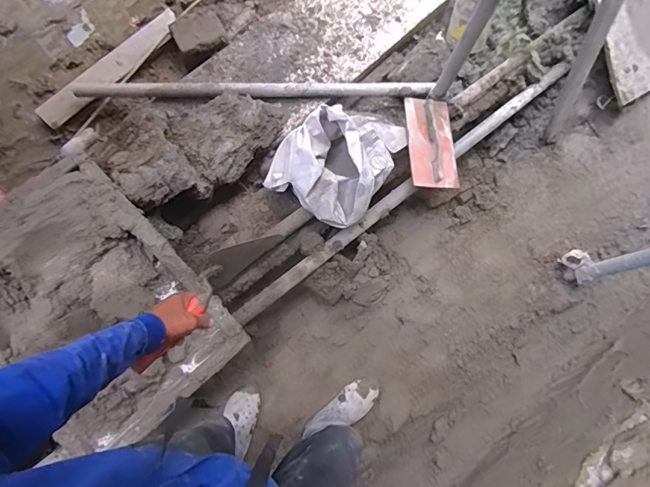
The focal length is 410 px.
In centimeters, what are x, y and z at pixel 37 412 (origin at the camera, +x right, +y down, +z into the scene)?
(-29.5, 17.3, 42.2)

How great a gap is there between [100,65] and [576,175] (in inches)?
74.32

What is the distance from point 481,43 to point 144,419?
177.6cm

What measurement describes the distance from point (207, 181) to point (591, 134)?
4.891ft

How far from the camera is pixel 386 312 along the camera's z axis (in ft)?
4.616

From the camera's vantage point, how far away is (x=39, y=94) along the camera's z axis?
1.532 meters

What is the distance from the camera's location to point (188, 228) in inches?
56.94

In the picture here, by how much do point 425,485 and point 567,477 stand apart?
498 millimetres

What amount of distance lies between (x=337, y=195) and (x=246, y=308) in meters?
0.431

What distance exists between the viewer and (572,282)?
1507 mm

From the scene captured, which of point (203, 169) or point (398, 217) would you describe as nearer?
point (203, 169)

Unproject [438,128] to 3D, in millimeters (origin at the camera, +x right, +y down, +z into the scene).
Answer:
(377, -381, 1364)

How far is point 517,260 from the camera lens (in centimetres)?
151.4

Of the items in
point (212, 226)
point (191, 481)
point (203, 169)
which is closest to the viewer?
point (191, 481)

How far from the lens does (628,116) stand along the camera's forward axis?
1663 millimetres

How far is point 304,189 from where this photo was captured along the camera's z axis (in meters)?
1.223

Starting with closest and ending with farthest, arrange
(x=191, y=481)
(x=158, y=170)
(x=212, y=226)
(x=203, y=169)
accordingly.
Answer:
(x=191, y=481) < (x=158, y=170) < (x=203, y=169) < (x=212, y=226)

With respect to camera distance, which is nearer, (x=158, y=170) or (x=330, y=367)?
(x=158, y=170)

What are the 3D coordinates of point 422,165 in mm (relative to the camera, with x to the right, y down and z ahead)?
(314, -252, 1328)

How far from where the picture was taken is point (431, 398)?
136.8 centimetres

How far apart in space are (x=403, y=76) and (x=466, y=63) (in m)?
0.290

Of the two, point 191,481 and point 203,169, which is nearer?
point 191,481

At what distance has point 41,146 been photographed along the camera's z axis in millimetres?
1500
